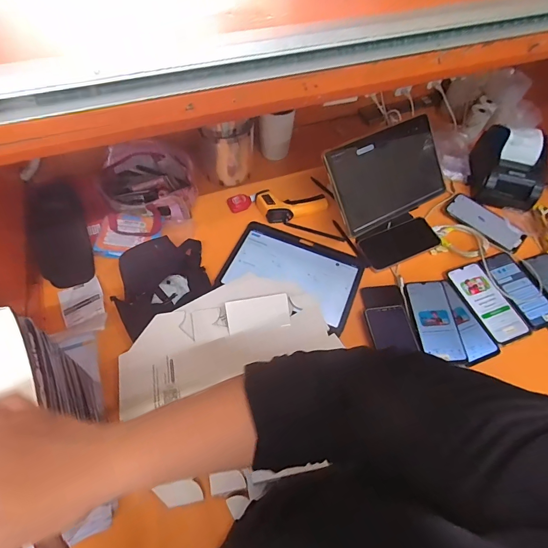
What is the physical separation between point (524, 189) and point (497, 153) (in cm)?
10.1

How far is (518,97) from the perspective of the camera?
917mm

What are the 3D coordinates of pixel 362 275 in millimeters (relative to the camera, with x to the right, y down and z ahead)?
(177, 5, 716)

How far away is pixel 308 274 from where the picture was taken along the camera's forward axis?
0.70 m

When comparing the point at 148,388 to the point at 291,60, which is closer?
the point at 291,60

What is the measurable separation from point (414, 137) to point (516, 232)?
0.32 metres

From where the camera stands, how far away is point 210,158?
84.7cm

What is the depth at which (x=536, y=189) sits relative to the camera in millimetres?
801

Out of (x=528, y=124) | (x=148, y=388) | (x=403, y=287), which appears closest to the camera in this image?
(x=148, y=388)

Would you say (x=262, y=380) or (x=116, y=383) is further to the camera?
(x=116, y=383)

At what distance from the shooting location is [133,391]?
1.778ft

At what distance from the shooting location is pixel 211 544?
17.80 inches

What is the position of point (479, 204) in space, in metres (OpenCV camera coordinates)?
(0.457, -0.153, 0.808)

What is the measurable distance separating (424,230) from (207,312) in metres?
0.48

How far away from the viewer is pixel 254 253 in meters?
0.72

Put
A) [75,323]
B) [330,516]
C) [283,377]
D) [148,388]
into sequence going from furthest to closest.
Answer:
[75,323] > [148,388] > [283,377] > [330,516]

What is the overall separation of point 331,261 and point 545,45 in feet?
1.41

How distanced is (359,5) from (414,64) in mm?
369

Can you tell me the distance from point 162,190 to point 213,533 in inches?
22.72

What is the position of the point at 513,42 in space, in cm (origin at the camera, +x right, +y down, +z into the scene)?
(29.3, -28.2, 45.2)

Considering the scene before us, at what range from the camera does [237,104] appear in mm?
364

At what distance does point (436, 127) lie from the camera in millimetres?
943

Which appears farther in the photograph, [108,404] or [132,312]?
[132,312]
